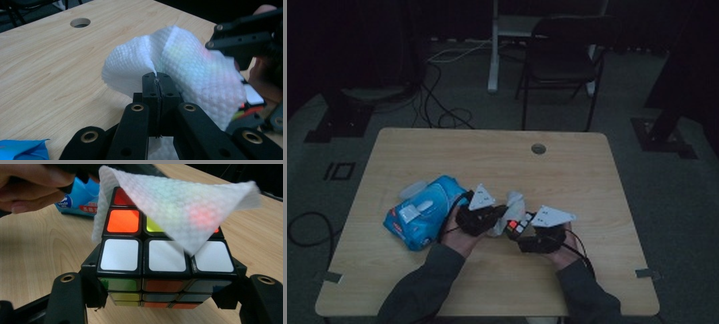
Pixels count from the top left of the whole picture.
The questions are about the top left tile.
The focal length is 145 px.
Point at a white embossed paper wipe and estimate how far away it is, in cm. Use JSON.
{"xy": [187, 70], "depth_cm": 9.9}
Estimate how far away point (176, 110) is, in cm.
7.4
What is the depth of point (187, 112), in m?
0.07
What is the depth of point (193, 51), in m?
0.11
